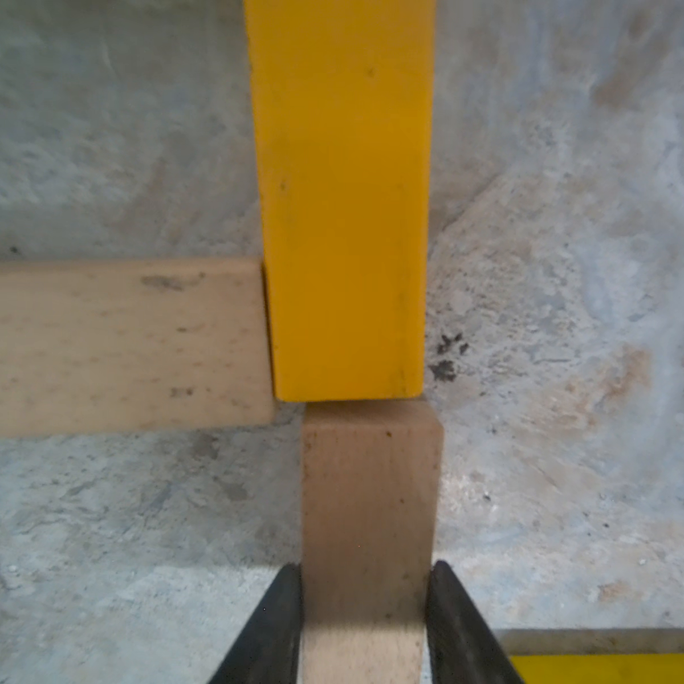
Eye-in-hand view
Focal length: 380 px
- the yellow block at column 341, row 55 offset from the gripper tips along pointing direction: 1.1 centimeters
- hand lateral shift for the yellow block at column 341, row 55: left 0.4 centimeters
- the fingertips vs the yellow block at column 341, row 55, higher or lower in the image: lower
